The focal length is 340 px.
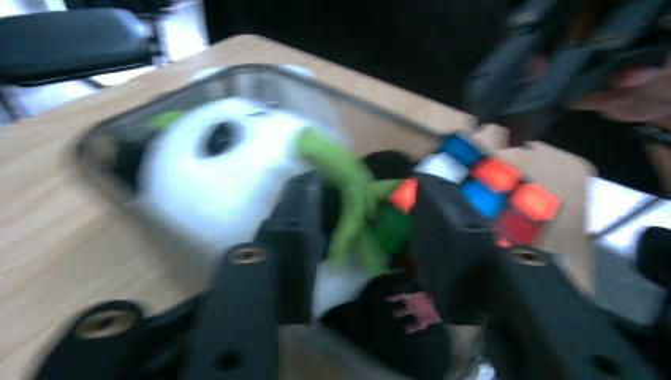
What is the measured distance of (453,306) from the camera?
3.06 inches

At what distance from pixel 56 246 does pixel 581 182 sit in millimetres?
554

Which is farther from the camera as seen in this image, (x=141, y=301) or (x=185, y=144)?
(x=141, y=301)

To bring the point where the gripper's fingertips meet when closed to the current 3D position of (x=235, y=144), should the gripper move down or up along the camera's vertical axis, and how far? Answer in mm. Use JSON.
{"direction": "up", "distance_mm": 34}

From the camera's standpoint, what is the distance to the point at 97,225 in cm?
30.0

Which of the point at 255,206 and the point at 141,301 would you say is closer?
the point at 255,206

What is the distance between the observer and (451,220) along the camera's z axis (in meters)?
0.078

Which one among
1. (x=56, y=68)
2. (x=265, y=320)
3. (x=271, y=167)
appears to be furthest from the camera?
(x=56, y=68)

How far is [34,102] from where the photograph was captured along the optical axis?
111.9 centimetres

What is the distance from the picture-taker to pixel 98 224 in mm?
301

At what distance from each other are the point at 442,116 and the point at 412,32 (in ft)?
2.601

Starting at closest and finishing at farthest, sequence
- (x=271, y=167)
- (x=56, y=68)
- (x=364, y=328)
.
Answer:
(x=364, y=328), (x=271, y=167), (x=56, y=68)

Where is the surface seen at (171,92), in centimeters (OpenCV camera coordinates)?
(-11.2, -6.7, 23.3)

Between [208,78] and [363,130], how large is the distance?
121 millimetres

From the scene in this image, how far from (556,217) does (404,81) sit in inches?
39.57

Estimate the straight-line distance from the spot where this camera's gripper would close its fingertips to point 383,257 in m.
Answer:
0.058

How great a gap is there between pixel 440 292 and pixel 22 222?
1.191 feet

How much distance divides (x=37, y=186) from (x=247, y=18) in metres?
1.220

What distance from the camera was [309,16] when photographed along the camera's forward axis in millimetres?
1315

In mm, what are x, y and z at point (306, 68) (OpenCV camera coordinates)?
(-48, -198, 558)

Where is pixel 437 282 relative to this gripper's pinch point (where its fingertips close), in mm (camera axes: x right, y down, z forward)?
(15, 15, -30)

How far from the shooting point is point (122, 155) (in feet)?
0.685

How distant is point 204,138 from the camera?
0.671ft

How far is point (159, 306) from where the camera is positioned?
25.6 cm

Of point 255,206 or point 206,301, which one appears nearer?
point 206,301

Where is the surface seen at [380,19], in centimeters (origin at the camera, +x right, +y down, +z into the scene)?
(15.6, -59.2, 118.8)

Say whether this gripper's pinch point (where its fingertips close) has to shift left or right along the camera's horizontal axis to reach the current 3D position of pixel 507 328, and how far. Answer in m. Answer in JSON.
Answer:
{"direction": "right", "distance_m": 0.023}
